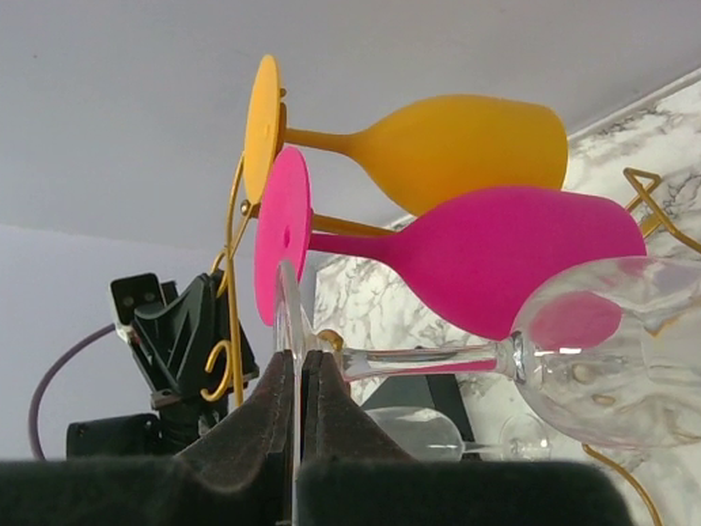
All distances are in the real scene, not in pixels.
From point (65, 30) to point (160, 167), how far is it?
0.27 meters

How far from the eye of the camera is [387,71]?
0.48 metres

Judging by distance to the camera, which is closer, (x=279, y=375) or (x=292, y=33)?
(x=279, y=375)

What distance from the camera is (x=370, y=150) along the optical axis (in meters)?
0.29

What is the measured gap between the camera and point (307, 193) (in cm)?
19.2

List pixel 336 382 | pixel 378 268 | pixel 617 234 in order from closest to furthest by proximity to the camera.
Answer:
1. pixel 336 382
2. pixel 617 234
3. pixel 378 268

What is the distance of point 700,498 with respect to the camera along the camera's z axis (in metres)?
0.37

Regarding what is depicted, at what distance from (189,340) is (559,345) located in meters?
0.26

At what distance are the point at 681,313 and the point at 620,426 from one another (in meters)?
0.04

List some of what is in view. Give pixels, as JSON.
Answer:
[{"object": "clear wine glass", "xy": [613, 348]}, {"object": "pink glass", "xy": [491, 261]}]

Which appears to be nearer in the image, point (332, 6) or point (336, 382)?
point (336, 382)

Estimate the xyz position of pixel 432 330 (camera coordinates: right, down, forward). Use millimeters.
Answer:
(108, 90, 705)

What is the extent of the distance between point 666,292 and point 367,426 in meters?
0.14

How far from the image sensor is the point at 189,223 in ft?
3.03

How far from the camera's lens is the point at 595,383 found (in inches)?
7.07

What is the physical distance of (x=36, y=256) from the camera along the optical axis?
37.39 inches

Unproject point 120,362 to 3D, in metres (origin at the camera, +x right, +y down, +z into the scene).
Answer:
(-0.431, 0.186, 0.971)

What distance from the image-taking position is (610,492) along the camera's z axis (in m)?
0.03
